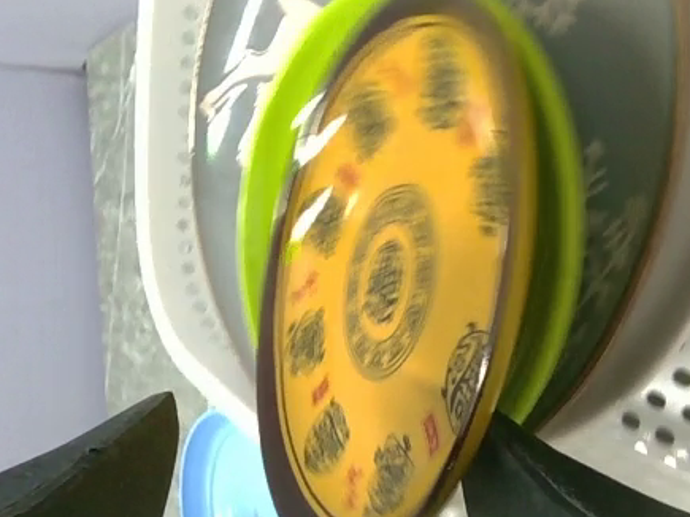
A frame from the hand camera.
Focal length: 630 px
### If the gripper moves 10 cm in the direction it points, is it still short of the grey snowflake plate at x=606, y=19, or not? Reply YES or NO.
NO

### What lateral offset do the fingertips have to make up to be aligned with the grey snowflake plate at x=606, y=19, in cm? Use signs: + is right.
6.3

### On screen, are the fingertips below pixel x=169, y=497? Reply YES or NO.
NO

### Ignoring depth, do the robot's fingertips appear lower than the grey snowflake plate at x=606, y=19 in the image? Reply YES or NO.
YES

